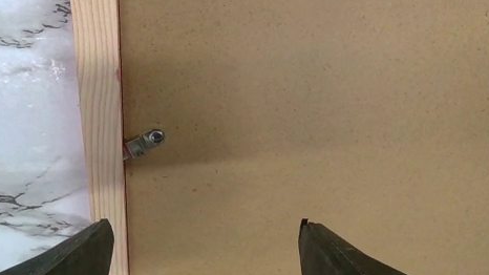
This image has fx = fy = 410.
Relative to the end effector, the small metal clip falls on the left.
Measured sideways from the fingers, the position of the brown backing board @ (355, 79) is 63 mm right.
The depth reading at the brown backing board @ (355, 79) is 180 mm.
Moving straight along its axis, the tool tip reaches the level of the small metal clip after 43 mm.
